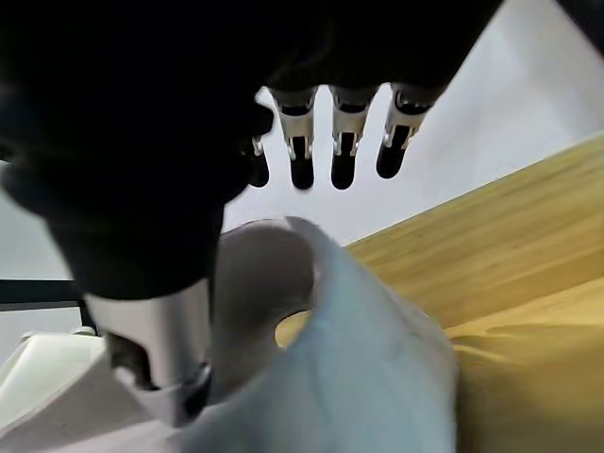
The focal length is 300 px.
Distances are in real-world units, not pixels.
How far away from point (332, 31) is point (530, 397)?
146 mm

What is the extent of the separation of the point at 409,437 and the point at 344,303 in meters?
0.047

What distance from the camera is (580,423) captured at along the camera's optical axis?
0.096 metres

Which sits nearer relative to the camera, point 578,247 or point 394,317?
point 394,317

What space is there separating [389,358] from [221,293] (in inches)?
3.04

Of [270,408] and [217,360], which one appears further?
[217,360]

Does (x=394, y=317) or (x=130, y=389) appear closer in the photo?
(x=130, y=389)

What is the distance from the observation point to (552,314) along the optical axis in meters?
0.181

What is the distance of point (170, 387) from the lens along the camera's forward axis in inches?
2.76

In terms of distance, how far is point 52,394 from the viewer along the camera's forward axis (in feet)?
0.412

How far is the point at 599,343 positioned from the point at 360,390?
111 mm

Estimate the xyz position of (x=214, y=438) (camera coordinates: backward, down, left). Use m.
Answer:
(-0.064, 0.042, 0.016)

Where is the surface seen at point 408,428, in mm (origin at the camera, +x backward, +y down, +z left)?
(-100, 63, -40)

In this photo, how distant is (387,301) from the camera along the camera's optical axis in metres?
0.131

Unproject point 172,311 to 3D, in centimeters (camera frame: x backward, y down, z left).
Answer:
(-6.1, 1.4, 2.4)

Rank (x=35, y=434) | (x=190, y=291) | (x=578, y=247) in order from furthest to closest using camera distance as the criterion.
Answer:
(x=578, y=247)
(x=35, y=434)
(x=190, y=291)

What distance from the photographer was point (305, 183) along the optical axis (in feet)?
0.581

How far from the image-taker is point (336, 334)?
9.3 centimetres

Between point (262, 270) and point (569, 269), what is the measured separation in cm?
20.9

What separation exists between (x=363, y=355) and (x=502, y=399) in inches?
2.88

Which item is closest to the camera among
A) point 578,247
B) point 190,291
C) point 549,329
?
point 190,291

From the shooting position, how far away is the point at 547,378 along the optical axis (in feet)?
0.391

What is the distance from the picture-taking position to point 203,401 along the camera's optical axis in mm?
76
